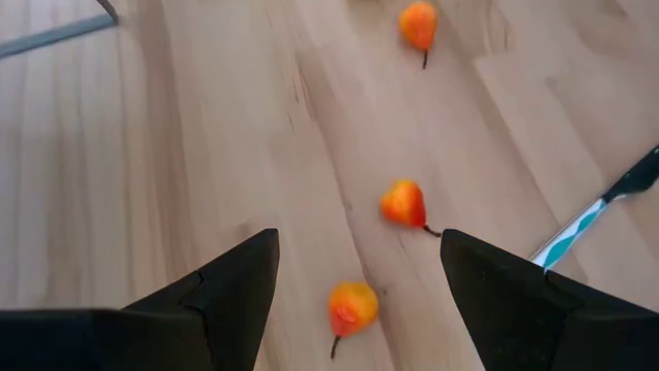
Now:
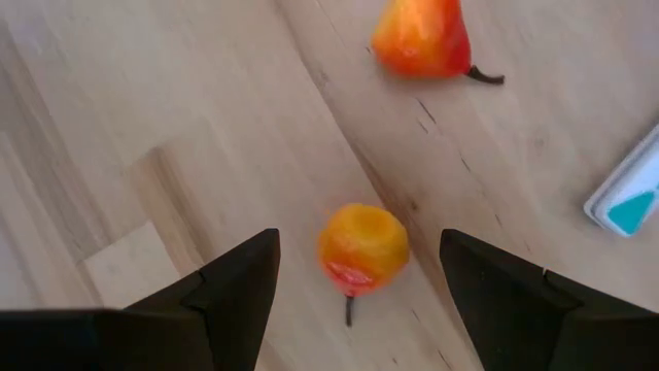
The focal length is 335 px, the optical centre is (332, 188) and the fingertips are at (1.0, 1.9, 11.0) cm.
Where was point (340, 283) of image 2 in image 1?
[336, 324]
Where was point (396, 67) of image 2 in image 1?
[388, 215]
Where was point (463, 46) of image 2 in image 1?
[422, 214]
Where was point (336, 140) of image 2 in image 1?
[349, 245]
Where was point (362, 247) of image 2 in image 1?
[354, 300]
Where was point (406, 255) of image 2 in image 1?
[376, 315]
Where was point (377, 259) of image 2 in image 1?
[361, 310]
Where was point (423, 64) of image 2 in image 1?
[402, 218]
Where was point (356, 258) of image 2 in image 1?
[351, 305]
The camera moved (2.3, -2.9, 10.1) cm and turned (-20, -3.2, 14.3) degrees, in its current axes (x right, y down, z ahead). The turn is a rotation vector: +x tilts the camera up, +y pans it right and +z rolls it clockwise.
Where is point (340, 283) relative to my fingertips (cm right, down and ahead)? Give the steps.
In image 1: (336, 324)
Lens distortion: small
Corrected for the turn = (336, 324) rotated by (20, 3.2, -14.3) degrees = (371, 195)
Shift in y = 195 - 283 = -88 px
Pixels from centre = 195 - 188 = 7 px
Depth = (focal length * move down - pixels from centre * move ahead) / shift = (335 * (-2.9) - 7 * 10.1) / (-88) = (-971.5 - 70.7) / (-88) = -1042.2 / (-88) = 11.8 cm
Right of the camera = (x - centre x) * depth / focal length = (340 - 332) * 11.8 / 335 = 0.3 cm
Down from the camera = (y - centre y) * depth / focal length = (283 - 188) * 11.8 / 335 = 3.3 cm
From the fingertips = (right, down, depth) - fingertips = (0.3, 3.3, 11.8) - (1.0, 1.9, 11.0) = (-0.7, 1.4, 0.8) cm
Between the fingers? maybe
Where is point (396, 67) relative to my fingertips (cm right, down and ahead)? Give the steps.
In image 1: (388, 215)
Lens distortion: small, but there's too little parallax to triangulate reliably
Depth ≈ 10.9 cm
Right of the camera = (x - centre x) * depth / focal length = (396 - 332) * 10.9 / 335 = 2.1 cm
Down from the camera = (y - centre y) * depth / focal length = (67 - 188) * 10.9 / 335 = -3.9 cm
From the fingertips = (right, down, depth) - fingertips = (2.1, -3.9, 10.9) - (1.0, 1.9, 11.0) = (1.1, -5.8, -0.1) cm
Between the fingers? no
